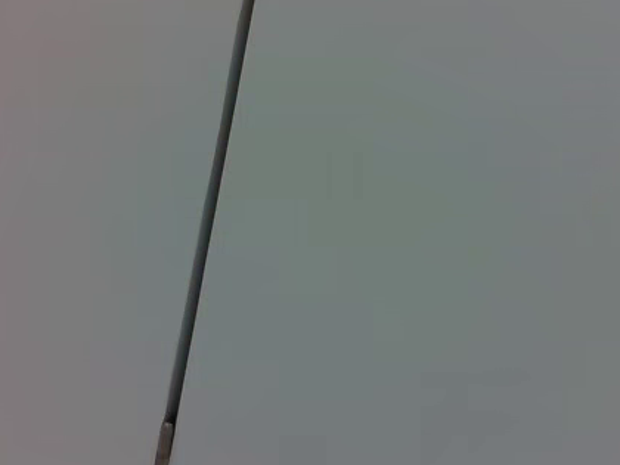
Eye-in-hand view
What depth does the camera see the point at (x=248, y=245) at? It's 29.6 cm away.
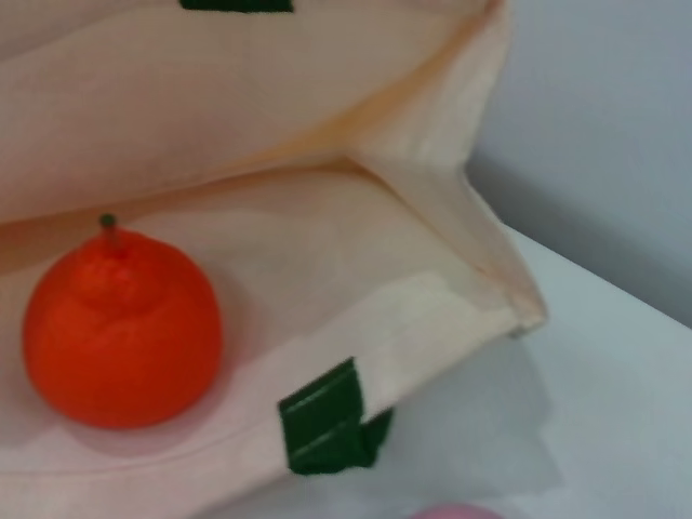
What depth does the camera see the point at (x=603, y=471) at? It's 31.3 cm away.
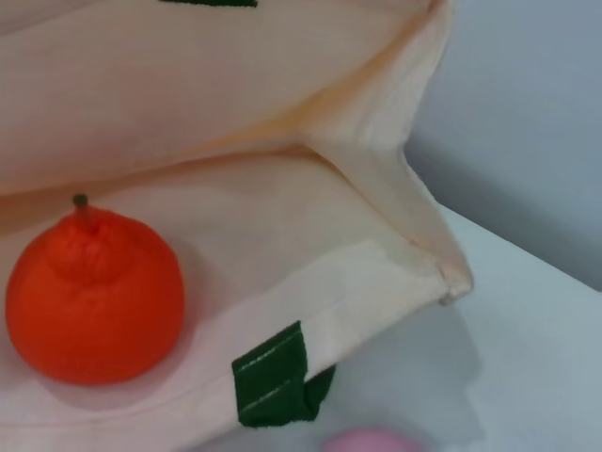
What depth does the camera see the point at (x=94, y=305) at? It's 27.5 cm away.
